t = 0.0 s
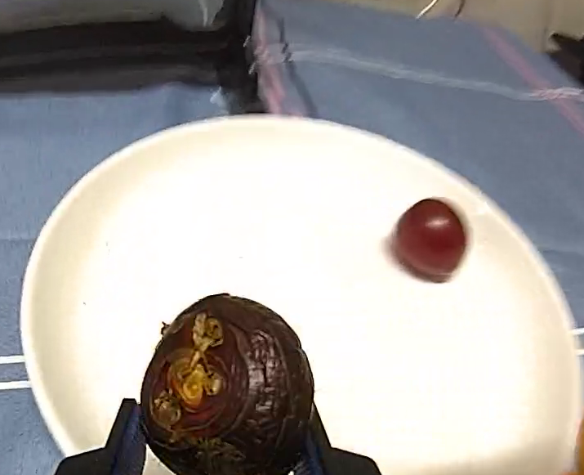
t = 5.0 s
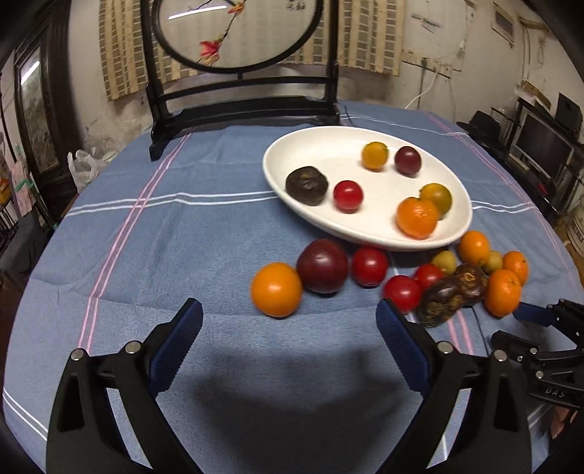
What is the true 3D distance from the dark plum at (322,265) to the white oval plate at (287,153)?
~0.19 m.
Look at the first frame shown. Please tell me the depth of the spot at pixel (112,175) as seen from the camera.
~0.24 m.
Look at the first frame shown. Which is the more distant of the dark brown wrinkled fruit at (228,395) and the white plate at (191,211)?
The white plate.
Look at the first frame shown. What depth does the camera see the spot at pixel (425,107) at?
~0.43 m.
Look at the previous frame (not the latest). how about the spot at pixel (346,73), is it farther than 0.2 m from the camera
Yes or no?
Yes.
